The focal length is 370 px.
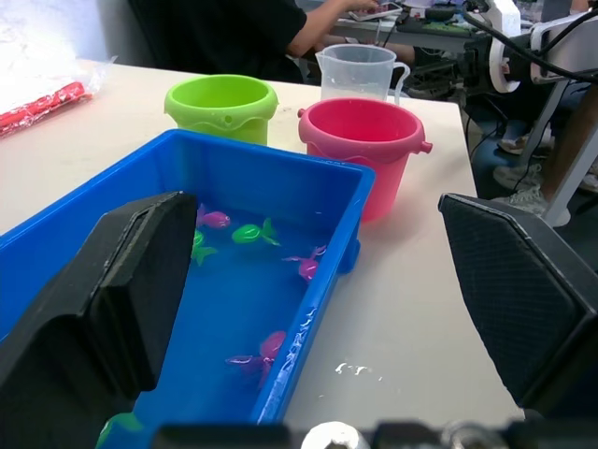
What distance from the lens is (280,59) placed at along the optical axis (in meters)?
1.04

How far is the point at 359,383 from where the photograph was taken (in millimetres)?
233

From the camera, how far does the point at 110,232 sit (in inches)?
2.61

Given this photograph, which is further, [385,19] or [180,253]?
[385,19]

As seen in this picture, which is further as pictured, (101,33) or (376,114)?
(101,33)

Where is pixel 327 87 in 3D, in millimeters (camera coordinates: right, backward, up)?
(41, -488, 179)

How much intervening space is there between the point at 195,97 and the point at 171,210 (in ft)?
1.24

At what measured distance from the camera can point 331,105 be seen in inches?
15.17

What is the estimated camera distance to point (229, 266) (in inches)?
11.77

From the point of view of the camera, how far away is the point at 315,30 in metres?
0.97

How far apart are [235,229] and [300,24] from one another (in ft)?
2.62

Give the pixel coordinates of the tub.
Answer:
(279,187)

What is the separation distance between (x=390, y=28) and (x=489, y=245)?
3.977ft

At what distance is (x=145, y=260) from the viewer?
0.06 meters

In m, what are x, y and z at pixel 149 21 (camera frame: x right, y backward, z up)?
(-0.390, -0.964, 0.529)

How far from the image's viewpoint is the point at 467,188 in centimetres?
42.3

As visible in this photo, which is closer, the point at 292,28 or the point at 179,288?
the point at 179,288
